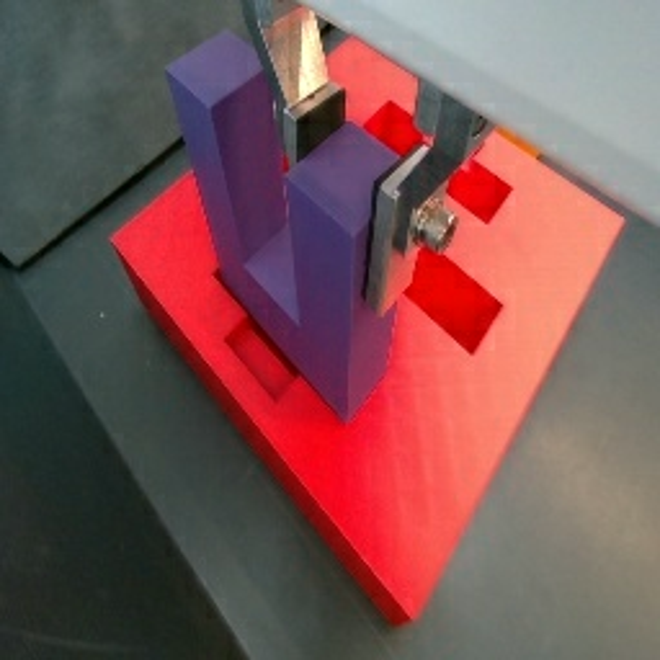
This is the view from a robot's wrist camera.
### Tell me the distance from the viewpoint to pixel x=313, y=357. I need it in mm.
186 mm.

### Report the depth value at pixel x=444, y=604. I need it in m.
0.213 m.

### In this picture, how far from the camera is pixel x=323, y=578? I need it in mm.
218 mm.

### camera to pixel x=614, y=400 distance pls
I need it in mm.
260 mm.

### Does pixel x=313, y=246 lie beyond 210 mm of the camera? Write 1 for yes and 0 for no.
0

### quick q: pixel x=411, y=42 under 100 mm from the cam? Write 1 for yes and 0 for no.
1

